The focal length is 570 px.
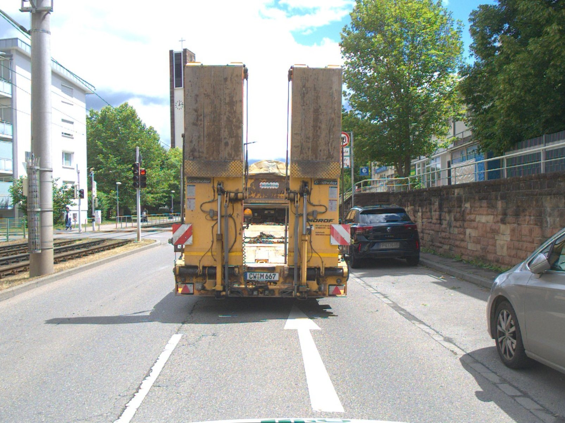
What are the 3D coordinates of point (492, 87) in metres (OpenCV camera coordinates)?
(7.10, -4.00, 19.30)

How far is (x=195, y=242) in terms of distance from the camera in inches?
326

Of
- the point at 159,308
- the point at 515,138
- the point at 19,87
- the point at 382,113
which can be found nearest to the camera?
the point at 159,308

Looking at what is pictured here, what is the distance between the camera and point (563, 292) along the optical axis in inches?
183

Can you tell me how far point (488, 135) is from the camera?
19.1 m

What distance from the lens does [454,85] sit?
23956 mm

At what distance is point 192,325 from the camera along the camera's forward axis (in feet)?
24.6

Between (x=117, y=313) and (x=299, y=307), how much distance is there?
2.73 metres

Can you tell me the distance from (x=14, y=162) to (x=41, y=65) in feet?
115

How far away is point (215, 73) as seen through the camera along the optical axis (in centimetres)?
803

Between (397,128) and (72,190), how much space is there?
29.4m

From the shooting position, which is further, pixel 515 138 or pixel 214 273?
pixel 515 138

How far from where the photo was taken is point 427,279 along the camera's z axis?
1214cm

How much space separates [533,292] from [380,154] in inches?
810

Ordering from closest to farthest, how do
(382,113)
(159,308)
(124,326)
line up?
(124,326) < (159,308) < (382,113)

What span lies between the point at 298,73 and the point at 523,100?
12058 mm

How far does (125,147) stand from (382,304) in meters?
60.9

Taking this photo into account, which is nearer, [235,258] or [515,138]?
[235,258]

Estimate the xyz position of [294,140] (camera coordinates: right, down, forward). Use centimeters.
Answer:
(17, -97, 811)

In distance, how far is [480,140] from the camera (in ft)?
61.5

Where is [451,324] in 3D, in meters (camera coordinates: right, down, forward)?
(2.23, 1.42, 7.57)

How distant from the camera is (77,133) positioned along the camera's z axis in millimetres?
52629

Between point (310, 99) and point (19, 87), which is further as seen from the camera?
point (19, 87)
